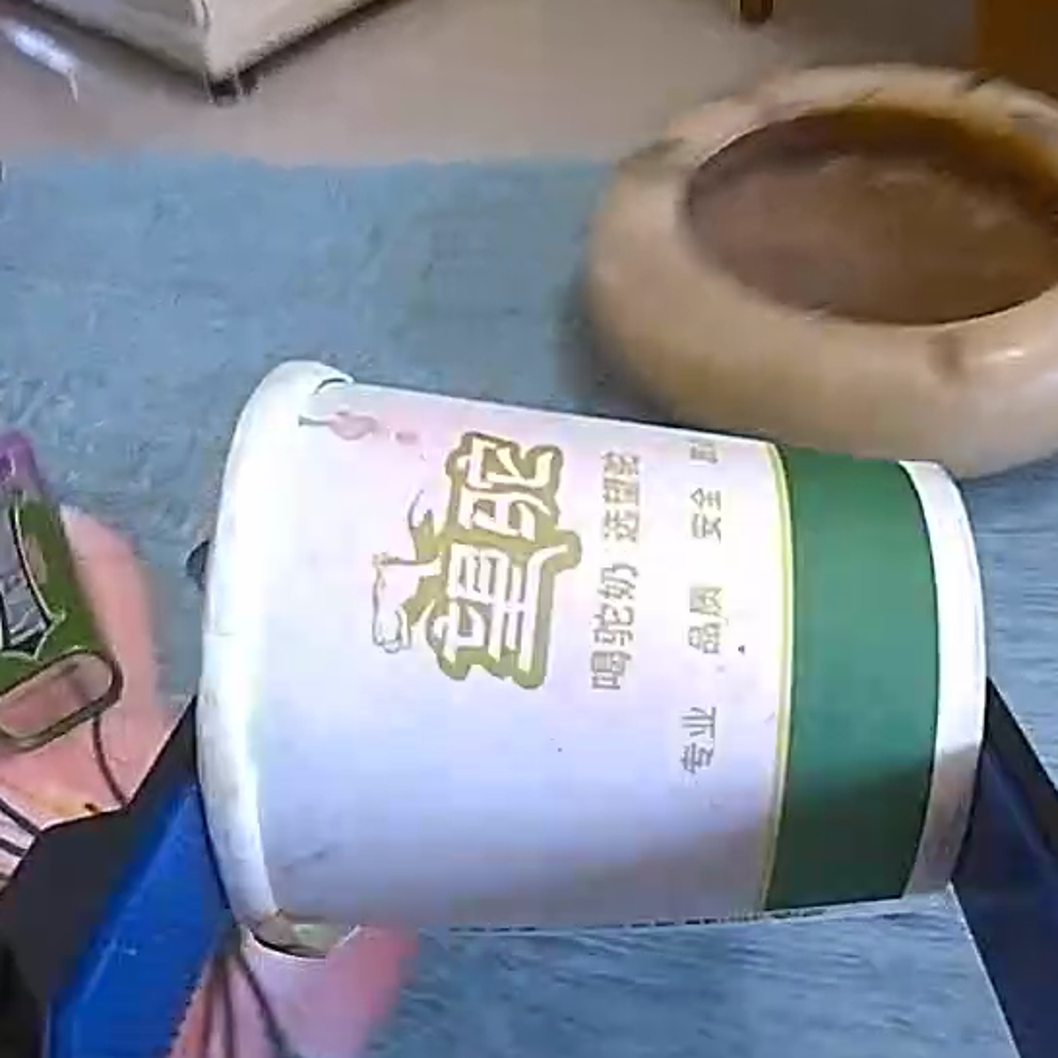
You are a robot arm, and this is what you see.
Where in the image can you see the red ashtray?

This image doesn't seem to have a red ashtray in it.

Is there a paper cup in this image?

yes

